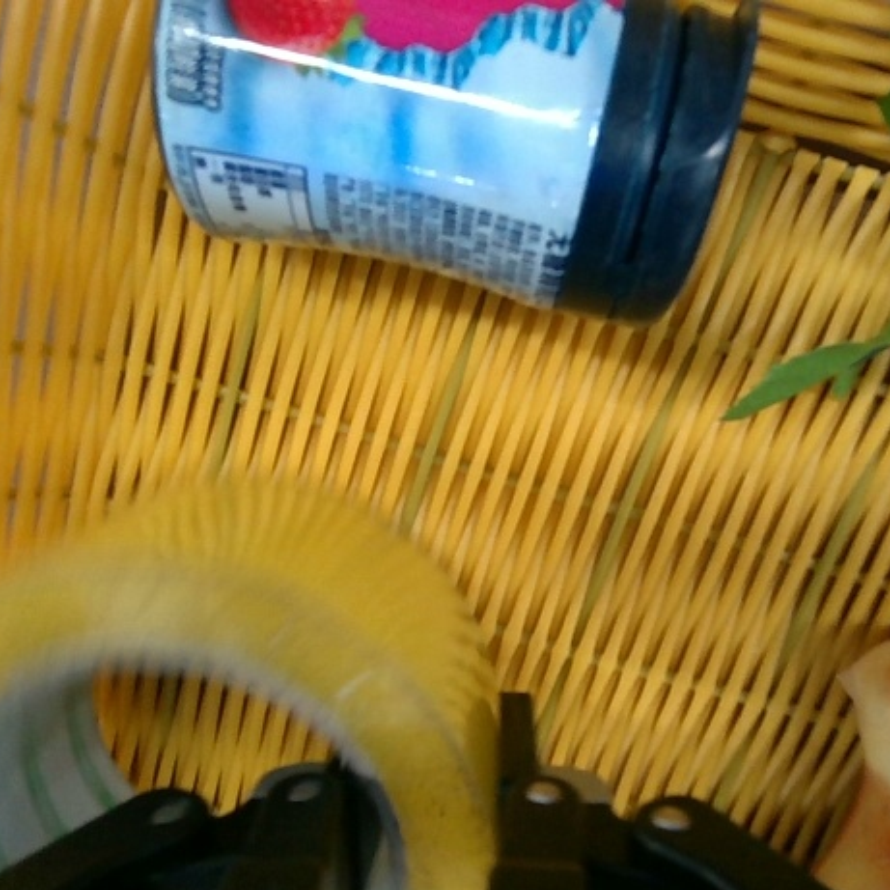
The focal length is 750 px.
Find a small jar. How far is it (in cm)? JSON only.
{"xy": [437, 134], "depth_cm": 9.9}
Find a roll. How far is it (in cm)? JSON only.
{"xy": [195, 655], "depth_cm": 11.3}
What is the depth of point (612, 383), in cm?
15.4
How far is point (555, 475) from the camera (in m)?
0.158
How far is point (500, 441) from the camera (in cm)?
16.1
